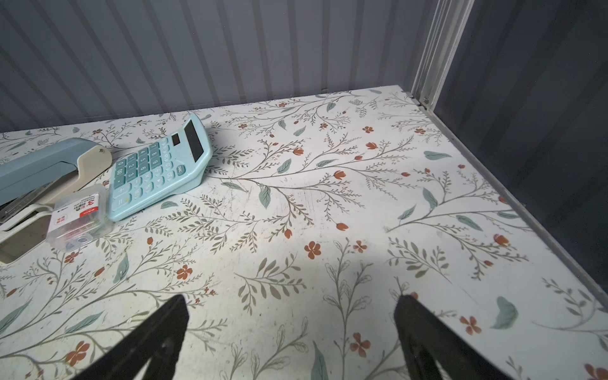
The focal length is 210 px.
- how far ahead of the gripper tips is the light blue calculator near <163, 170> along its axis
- 0.195 m
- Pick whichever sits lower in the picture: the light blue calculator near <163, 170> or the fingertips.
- The fingertips
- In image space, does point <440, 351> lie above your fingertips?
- No
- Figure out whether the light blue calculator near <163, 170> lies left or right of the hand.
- Left
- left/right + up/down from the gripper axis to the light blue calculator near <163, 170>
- 0.174 m left and 0.021 m down
